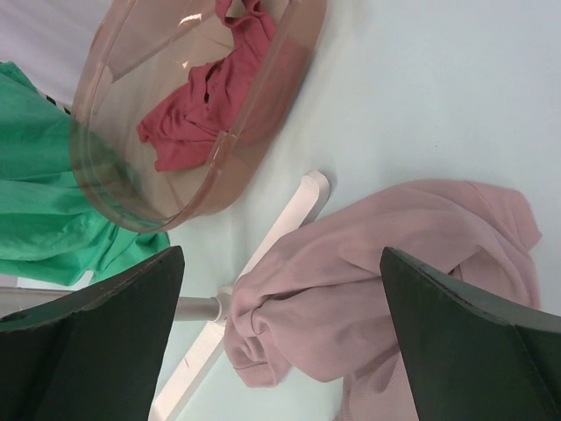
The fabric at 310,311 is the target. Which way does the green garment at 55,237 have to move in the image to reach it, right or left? Right
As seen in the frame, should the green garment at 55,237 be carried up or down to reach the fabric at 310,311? Down
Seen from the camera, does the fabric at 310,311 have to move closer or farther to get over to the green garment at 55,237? Farther
